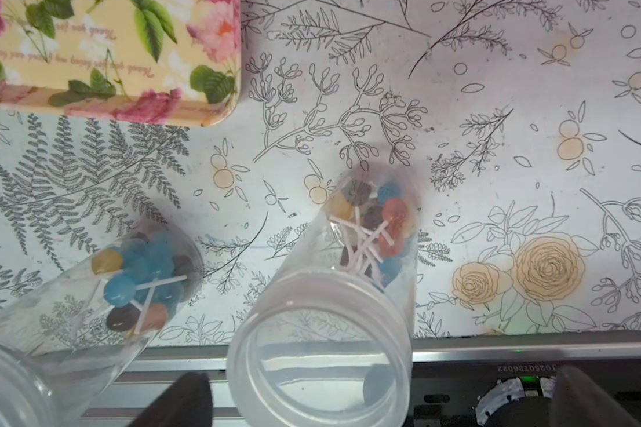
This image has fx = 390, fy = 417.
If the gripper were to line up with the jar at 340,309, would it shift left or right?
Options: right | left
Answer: left
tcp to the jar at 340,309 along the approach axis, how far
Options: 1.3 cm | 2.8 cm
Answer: 2.8 cm
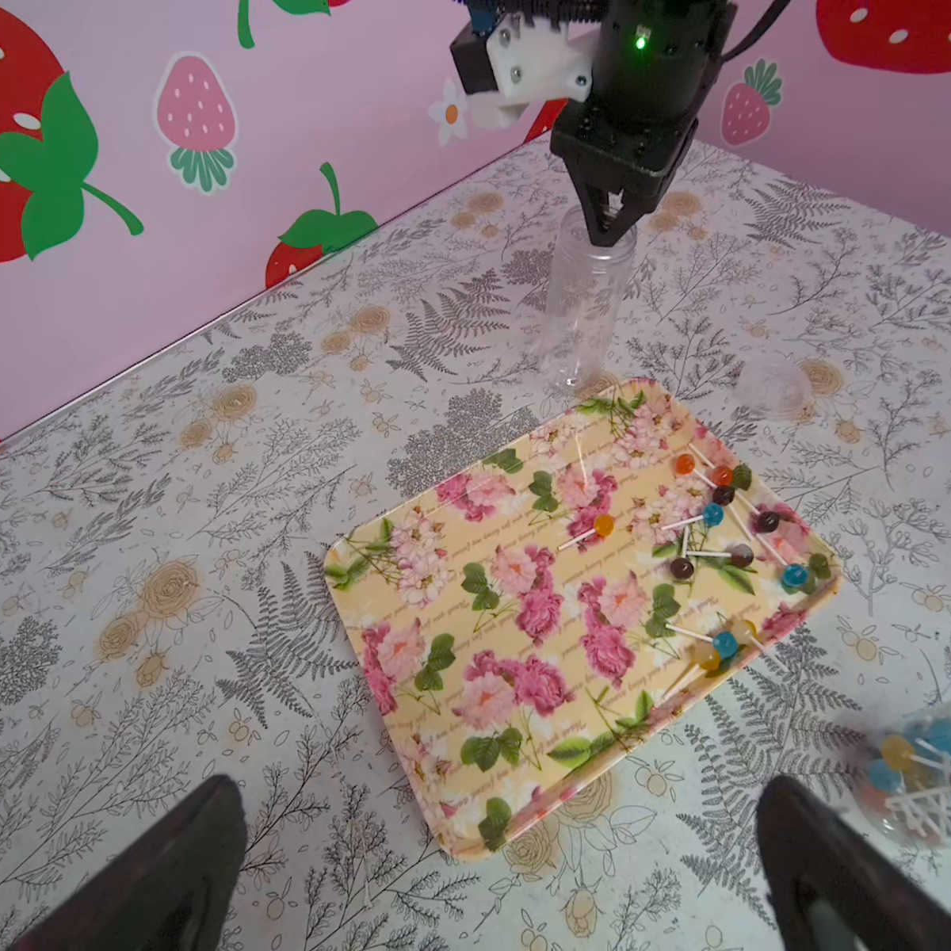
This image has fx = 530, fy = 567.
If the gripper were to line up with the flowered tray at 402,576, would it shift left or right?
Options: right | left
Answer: left
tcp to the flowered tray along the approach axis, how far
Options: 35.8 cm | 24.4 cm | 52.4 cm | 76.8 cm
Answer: 24.4 cm
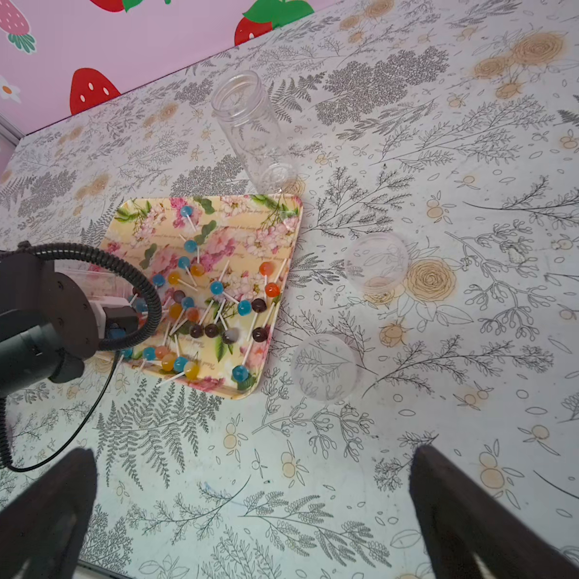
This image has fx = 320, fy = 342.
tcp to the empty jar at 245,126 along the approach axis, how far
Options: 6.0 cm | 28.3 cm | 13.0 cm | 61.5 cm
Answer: 28.3 cm
